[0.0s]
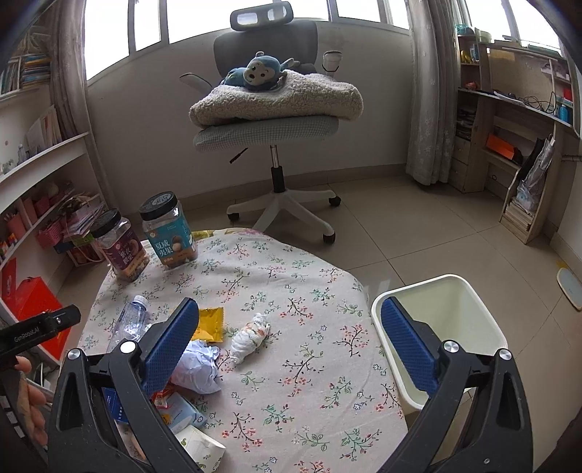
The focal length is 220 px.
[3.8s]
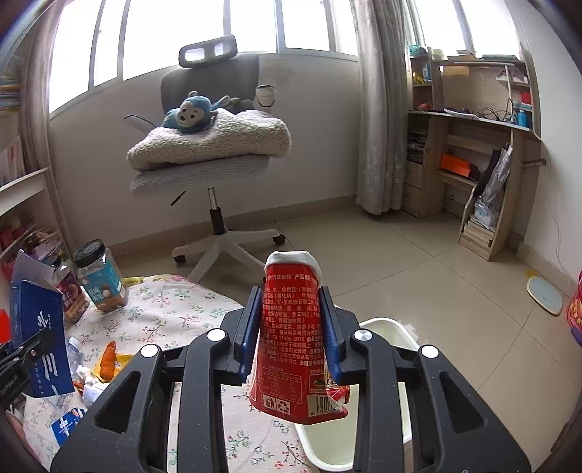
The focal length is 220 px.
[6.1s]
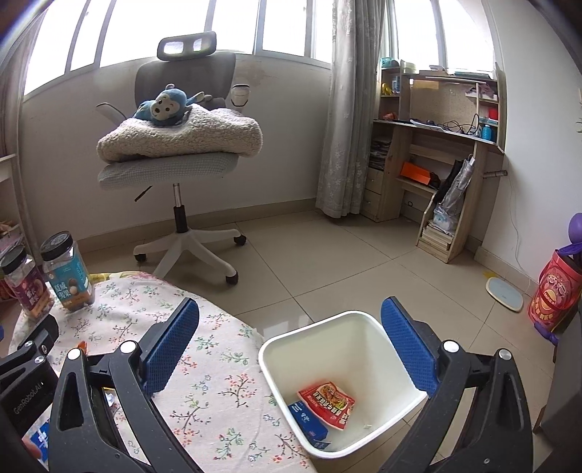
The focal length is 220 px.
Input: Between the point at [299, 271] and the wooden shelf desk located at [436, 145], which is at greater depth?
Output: The wooden shelf desk located at [436, 145]
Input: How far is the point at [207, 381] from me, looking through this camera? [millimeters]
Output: 258 mm
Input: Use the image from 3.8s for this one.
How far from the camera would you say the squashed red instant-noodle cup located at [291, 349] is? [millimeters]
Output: 91 mm
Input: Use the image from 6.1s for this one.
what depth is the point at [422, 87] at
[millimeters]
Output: 1202 mm
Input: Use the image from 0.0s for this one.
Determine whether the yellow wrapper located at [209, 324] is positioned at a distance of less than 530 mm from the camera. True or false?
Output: True
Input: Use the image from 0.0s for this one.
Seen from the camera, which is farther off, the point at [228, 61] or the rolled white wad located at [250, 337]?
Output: The point at [228, 61]
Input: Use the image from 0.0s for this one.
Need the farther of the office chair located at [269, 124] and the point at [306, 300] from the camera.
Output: The office chair located at [269, 124]
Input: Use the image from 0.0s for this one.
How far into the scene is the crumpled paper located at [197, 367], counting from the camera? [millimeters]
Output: 230 mm
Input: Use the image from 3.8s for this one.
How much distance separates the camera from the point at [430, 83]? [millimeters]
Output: 1105 mm
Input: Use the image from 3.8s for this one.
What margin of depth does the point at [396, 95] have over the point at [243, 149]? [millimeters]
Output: 416 mm
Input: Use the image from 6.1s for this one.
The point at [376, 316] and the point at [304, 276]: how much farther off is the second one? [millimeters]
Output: 199 mm
